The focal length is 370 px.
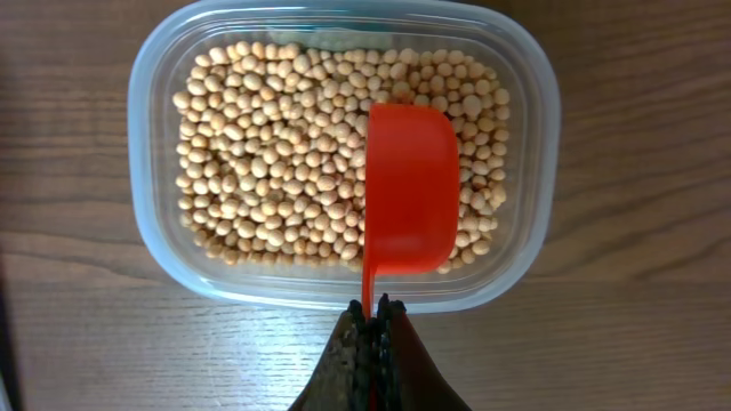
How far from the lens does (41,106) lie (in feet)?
0.675

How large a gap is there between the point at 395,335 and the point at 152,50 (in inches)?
5.11

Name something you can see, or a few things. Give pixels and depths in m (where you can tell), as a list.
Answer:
- clear tub (537,244)
- red scoop (410,188)
- tan beans (275,150): 0.155 m

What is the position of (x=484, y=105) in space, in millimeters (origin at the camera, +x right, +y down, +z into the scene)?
(50, -40, 152)

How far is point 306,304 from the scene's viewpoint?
6.06 inches

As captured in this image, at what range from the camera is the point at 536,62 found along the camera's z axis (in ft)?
0.439

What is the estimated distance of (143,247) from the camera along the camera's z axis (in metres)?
0.220

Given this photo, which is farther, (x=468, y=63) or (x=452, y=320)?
(x=452, y=320)

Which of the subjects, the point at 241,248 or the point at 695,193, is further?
the point at 695,193

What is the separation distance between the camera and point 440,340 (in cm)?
22.9

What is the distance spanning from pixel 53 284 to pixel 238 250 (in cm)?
15.2

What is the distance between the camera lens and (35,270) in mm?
222

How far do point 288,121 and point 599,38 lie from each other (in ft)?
0.566

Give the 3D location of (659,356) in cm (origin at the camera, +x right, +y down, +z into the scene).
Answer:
(18.5, 9.5, 22.8)

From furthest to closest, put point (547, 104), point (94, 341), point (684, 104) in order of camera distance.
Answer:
point (94, 341), point (684, 104), point (547, 104)

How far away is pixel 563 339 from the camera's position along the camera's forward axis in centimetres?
22.7

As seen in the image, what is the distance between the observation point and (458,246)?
0.161 metres

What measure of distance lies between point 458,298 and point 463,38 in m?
0.102
